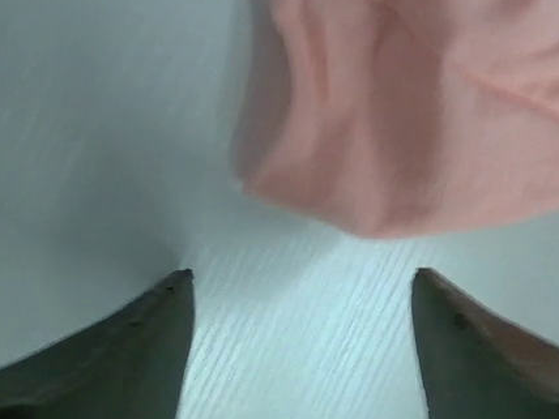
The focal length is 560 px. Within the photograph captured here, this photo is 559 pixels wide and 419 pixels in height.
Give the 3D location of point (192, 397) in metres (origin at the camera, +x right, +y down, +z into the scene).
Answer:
(-0.025, 0.054, 0.162)

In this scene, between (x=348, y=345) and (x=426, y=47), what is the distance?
94 millimetres

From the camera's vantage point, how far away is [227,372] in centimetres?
16.5

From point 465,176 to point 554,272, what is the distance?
0.084 meters

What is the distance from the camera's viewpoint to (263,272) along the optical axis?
0.530 feet

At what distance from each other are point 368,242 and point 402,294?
0.024 meters

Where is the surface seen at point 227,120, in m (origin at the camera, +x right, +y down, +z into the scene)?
(-0.013, -0.023, 0.147)

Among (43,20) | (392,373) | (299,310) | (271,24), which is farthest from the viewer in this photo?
(392,373)

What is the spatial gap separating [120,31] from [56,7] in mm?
14

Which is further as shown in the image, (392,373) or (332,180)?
(392,373)

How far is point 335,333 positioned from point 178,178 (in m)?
0.071

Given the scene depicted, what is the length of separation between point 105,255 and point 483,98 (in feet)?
0.348

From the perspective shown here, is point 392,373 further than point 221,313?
Yes

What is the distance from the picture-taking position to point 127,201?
0.465 feet

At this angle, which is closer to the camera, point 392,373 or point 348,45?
point 348,45

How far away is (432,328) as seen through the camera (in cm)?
12.0

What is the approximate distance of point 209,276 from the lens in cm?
15.5

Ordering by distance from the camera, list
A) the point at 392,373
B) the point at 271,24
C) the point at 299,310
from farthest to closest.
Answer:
the point at 392,373 > the point at 299,310 > the point at 271,24

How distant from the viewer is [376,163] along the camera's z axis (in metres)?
0.158

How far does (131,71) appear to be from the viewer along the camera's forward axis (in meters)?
0.135

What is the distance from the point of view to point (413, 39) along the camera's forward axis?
142 mm

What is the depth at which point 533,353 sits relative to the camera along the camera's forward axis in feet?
0.289

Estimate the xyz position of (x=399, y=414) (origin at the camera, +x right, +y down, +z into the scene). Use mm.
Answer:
(42, 72, 196)
